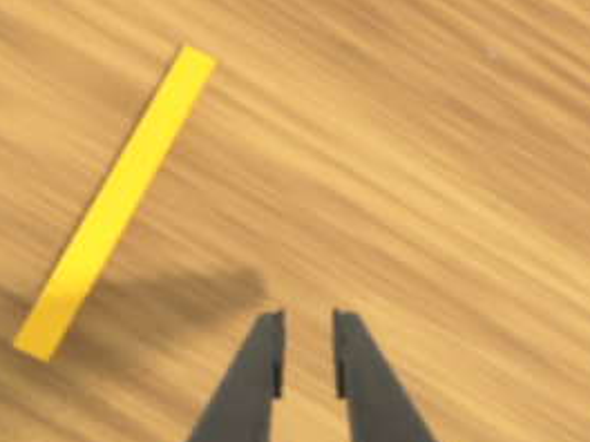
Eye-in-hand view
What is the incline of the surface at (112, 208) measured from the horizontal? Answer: 1°
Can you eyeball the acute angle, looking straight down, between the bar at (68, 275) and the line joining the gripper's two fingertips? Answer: 63°
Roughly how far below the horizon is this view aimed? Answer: 80°
